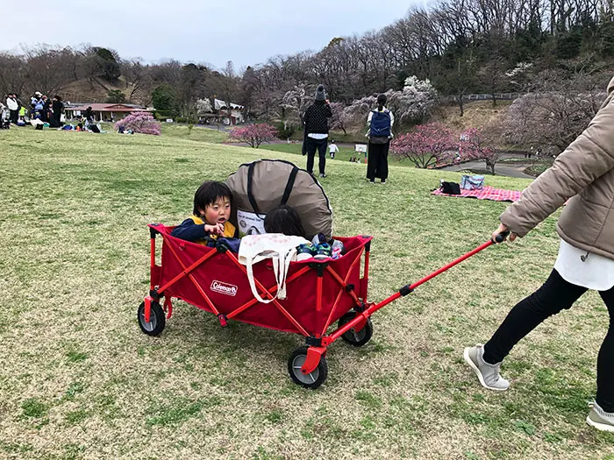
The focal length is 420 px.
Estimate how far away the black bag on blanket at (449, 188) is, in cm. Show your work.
Edges: (439, 187), (460, 189)
Real span ≈ 37.7 cm
Apparent span = √((460 − 439)² + (189 − 187)²) = 21 px
Distance = focal length × real span ÷ apparent span = 420 × 37.7 ÷ 21 = 754.0 cm
